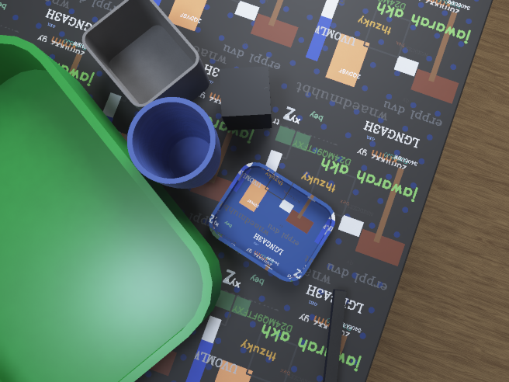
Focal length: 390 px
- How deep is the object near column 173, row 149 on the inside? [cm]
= 7.1
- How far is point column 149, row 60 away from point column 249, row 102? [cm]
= 12.2
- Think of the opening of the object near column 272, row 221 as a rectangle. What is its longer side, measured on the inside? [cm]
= 9.4
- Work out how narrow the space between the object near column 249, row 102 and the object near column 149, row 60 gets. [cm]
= 1.7
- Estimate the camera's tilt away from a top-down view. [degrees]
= 8
